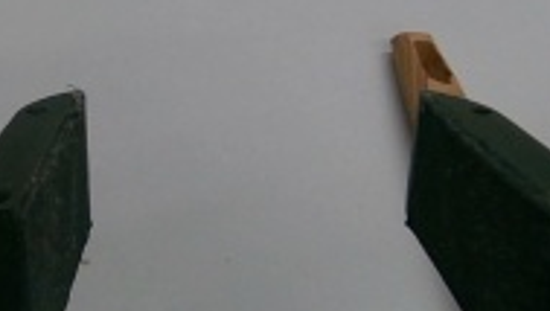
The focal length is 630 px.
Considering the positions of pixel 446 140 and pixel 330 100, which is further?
pixel 330 100

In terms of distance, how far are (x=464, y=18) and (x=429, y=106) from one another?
0.573ft

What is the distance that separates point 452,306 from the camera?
0.186m

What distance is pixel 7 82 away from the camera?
0.634 feet

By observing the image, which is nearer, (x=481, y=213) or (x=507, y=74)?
(x=481, y=213)

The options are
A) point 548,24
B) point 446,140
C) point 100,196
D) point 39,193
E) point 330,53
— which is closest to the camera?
point 39,193

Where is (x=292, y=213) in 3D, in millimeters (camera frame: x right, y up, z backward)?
(4, -17, -191)

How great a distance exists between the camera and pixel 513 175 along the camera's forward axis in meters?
0.083

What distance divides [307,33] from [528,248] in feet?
0.547

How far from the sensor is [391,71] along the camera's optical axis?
0.768 feet

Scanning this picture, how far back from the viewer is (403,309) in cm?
18.2

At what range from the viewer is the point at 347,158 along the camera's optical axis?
0.679ft

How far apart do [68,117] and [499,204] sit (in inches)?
2.34

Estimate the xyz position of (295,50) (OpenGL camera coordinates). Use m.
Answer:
(0.007, 0.038, -0.230)

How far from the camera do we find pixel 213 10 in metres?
0.232

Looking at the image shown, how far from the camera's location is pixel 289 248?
184mm

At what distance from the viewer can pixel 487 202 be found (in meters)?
0.087

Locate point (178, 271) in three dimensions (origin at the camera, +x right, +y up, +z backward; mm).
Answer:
(-26, -31, -172)

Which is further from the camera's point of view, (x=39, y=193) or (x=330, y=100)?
(x=330, y=100)

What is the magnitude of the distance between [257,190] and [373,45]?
81 mm

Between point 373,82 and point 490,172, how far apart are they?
0.475ft

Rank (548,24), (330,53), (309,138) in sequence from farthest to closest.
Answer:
(548,24) → (330,53) → (309,138)
